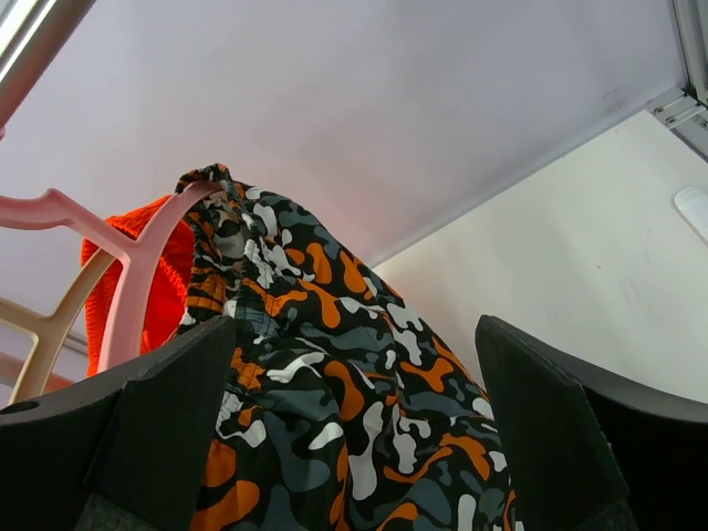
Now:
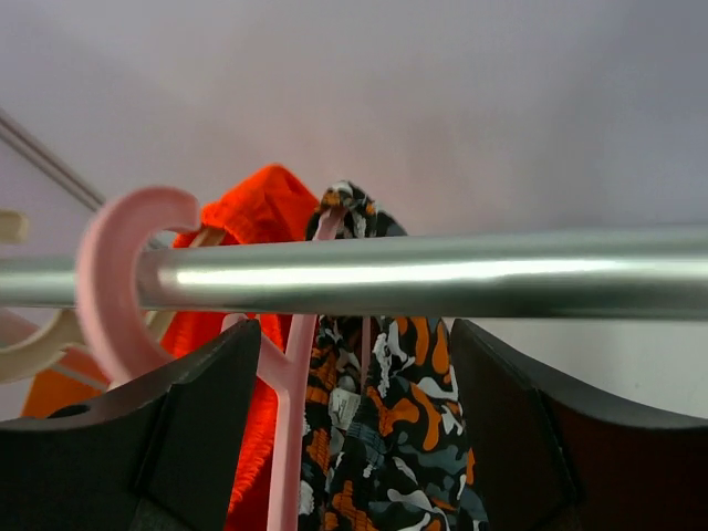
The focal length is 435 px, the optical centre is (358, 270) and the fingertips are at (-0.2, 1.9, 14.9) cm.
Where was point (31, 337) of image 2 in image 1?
out of view
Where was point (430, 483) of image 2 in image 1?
[351, 359]
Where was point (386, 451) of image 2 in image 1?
[280, 327]
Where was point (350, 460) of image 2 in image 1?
[237, 334]
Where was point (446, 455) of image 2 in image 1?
[362, 335]
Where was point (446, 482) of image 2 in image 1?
[369, 357]
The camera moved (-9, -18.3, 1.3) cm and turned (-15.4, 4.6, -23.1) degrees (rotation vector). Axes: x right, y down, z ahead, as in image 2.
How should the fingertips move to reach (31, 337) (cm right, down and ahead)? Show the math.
Match in image 1: out of view, so can't triangulate
Estimated depth ≈ 20.6 cm
Right of the camera ≈ -15.7 cm
Down from the camera ≈ 3.3 cm
From the fingertips = (right, down, depth) − fingertips = (-15.7, 3.3, 20.6) − (-0.2, 1.9, 14.9) = (-15.5, 1.4, 5.7) cm
Would closing now pinch that exact spot? no
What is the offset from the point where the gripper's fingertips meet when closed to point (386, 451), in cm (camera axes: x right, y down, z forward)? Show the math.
Match in image 1: (280, 327)
Lens distortion: small
Without the rotation = (280, 327) rotated by (15.4, -4.6, 23.1) degrees = (250, 169)
Disparity in y = 169 − 451 = -282 px
Pixels from centre = 169 − 270 = -101 px
Depth = (focal length × move down − pixels from centre × move ahead) ÷ disparity = (435 × (-18.3) − (-101) × 1.3) ÷ (-282) = (-7960.5 − (-131.3)) ÷ (-282) = -7829.2 ÷ (-282) = 27.8 cm
Right of the camera = (x − centre x) × depth ÷ focal length = (386 − 358) × 27.8 ÷ 435 = 1.8 cm
Down from the camera = (y − centre y) × depth ÷ focal length = (451 − 270) × 27.8 ÷ 435 = 11.6 cm
From the fingertips = (right, down, depth) − fingertips = (1.8, 11.6, 27.8) − (-0.2, 1.9, 14.9) = (2.0, 9.7, 12.9) cm
Would closing now pinch that exact spot? no
